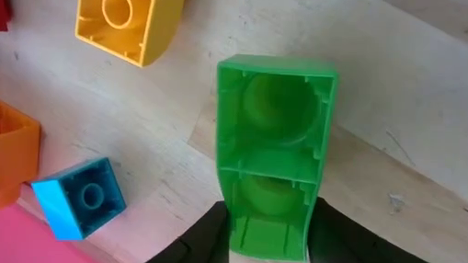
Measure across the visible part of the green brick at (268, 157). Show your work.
Physical size ≈ 3.1 cm
Endpoints: (216, 153), (324, 162)
Size in pixels = √((324 - 216)² + (162 - 153)²) = 108 px
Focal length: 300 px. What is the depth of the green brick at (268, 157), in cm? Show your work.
Distance = focal length · physical size / size in pixels = 300 · 3.1 / 108 = 8.6 cm
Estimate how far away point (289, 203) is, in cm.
9.7
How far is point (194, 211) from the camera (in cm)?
15.4
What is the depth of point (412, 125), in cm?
10.8
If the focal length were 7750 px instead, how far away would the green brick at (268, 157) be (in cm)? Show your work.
Distance = focal length · physical size / size in pixels = 7750 · 3.1 / 108 = 222.5 cm
